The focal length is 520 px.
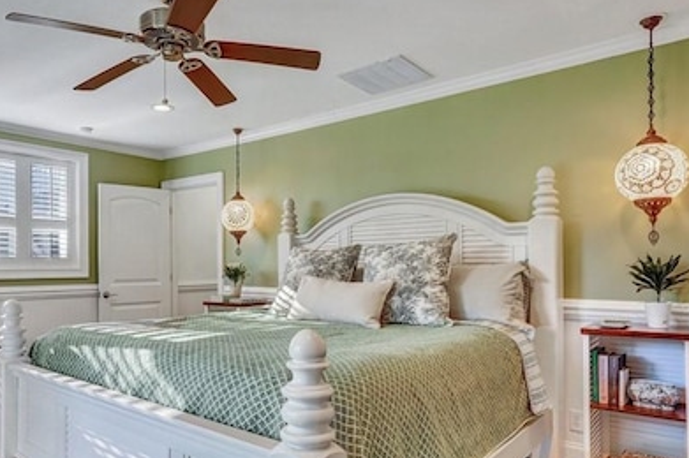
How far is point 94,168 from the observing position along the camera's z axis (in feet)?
16.1

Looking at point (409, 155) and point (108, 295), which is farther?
point (108, 295)

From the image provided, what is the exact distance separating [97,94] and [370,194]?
82.9 inches

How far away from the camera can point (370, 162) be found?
4.10 m

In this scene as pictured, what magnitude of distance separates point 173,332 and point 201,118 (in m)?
2.47

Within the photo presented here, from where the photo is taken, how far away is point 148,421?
170 cm

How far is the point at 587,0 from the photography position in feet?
8.75

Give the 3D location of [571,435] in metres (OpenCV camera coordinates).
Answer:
(1.28, 1.20, 3.14)

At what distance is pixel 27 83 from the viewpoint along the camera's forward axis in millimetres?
3283

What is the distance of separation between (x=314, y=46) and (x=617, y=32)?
158 cm

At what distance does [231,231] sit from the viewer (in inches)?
183

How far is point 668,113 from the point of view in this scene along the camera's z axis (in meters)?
3.04

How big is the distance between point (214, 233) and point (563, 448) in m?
3.91

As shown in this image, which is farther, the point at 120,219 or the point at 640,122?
the point at 120,219

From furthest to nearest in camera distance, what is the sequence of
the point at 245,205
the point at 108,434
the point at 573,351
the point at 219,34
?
the point at 245,205, the point at 573,351, the point at 219,34, the point at 108,434

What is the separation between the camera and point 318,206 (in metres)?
4.38

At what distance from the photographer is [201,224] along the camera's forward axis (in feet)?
18.9

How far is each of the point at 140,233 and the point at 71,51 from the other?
104 inches

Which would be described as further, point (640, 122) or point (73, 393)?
point (640, 122)

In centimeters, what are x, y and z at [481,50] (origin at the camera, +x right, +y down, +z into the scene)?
(75, -100, 318)

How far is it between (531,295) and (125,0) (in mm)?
2643

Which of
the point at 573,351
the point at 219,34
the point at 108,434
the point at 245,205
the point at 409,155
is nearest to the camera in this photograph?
the point at 108,434

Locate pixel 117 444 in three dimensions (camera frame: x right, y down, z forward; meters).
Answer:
(-0.86, 0.81, 1.82)
